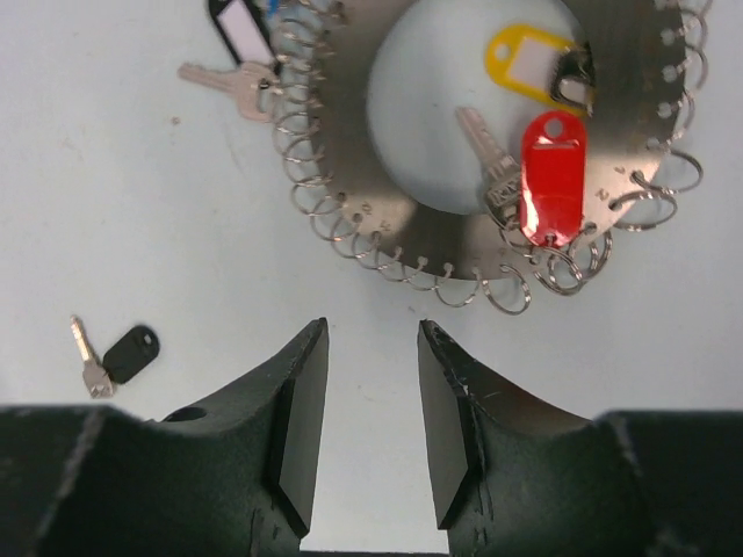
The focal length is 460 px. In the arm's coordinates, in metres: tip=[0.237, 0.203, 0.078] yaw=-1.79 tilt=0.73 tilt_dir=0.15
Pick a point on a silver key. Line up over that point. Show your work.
Silver key: at (96, 380)
Going straight down, the gripper lands at: (416, 292)
Gap right in the picture ≈ -0.198 m
Gap up in the picture ≈ -0.068 m
Picture right, in the arm's axes = (cos(yaw), sin(yaw)) = (cos(-1.79), sin(-1.79)) = (-0.217, -0.976)
Picture up, in the arm's axes = (-sin(yaw), cos(yaw)) = (0.976, -0.217)
Move = gap right * picture right + gap up * picture up = -0.198 * (-0.217, -0.976) + (-0.068) * (0.976, -0.217) = (-0.023, 0.208) m
New position = tip + move = (0.237, 0.203) + (-0.023, 0.208) = (0.214, 0.411) m
Distance to move = sqrt((-0.023)^2 + 0.208^2) = 0.209 m
Lined up before moving (within 0.02 m)? 0.209 >= 0.02, so no
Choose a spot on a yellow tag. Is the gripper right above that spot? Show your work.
Yellow tag: at (523, 55)
Going straight down, the gripper lands at: (416, 292)
Gap right in the picture ≈ 0.041 m
Gap up in the picture ≈ 0.094 m
Picture right, in the arm's axes = (cos(yaw), sin(yaw)) = (cos(-1.79), sin(-1.79)) = (-0.217, -0.976)
Picture up, in the arm's axes = (-sin(yaw), cos(yaw)) = (0.976, -0.217)
Move = gap right * picture right + gap up * picture up = 0.041 * (-0.217, -0.976) + 0.094 * (0.976, -0.217) = (0.083, -0.060) m
New position = tip + move = (0.237, 0.203) + (0.083, -0.060) = (0.320, 0.143) m
Distance to move = sqrt(0.083^2 + (-0.060)^2) = 0.102 m
Lined up (within 0.02 m)? 0.102 >= 0.02, so no
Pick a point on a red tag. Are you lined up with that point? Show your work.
Red tag: at (553, 151)
Going straight down, the gripper lands at: (416, 292)
Gap right in the picture ≈ 0.054 m
Gap up in the picture ≈ 0.058 m
Picture right, in the arm's axes = (cos(yaw), sin(yaw)) = (cos(-1.79), sin(-1.79)) = (-0.217, -0.976)
Picture up, in the arm's axes = (-sin(yaw), cos(yaw)) = (0.976, -0.217)
Move = gap right * picture right + gap up * picture up = 0.054 * (-0.217, -0.976) + 0.058 * (0.976, -0.217) = (0.045, -0.065) m
New position = tip + move = (0.237, 0.203) + (0.045, -0.065) = (0.282, 0.138) m
Distance to move = sqrt(0.045^2 + (-0.065)^2) = 0.079 m
Lined up (within 0.02 m)? 0.079 >= 0.02, so no
